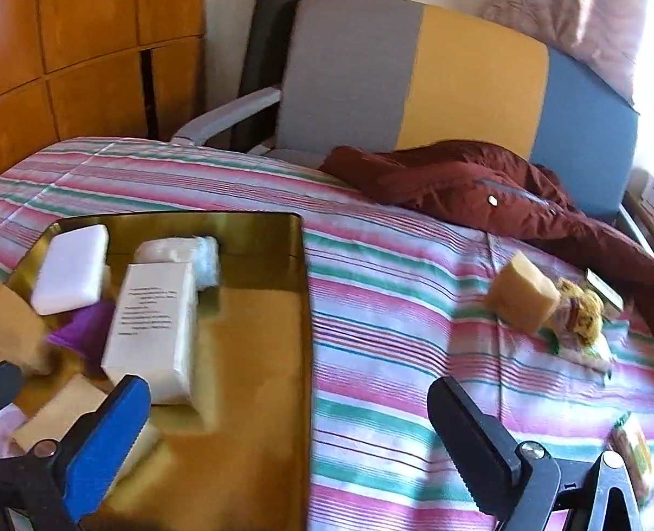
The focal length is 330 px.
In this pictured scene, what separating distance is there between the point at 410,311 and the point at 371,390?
3.61 inches

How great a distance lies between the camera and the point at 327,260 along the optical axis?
0.339m

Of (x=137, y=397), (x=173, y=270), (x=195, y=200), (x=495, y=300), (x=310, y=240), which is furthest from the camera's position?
(x=195, y=200)

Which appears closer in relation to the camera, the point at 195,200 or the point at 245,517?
the point at 245,517

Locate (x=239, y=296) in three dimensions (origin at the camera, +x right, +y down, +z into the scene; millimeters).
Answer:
(-77, 28, 289)

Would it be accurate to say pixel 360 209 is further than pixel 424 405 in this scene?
Yes

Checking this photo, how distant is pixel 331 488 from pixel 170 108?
1.334 meters

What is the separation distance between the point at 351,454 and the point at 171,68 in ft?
4.415

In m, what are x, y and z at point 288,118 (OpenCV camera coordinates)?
(-0.110, -0.460, 0.970)

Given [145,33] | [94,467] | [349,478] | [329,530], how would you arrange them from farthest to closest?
[145,33]
[349,478]
[329,530]
[94,467]

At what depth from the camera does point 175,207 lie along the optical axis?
383 mm

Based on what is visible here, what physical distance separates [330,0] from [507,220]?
85.4cm

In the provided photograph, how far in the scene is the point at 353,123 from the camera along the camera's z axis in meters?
0.917

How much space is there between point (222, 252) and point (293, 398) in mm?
168

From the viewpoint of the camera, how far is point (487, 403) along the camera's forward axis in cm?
23.5

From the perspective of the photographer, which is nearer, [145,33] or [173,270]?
[173,270]

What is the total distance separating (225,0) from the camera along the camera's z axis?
100.9 centimetres

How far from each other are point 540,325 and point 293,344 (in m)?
0.240

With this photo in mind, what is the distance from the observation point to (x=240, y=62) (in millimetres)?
1186

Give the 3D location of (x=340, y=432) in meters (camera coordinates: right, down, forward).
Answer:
(0.012, 0.114, 0.209)

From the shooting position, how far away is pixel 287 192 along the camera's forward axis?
0.430 meters

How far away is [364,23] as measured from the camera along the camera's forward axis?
0.777 metres

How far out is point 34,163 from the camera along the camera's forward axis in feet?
1.563
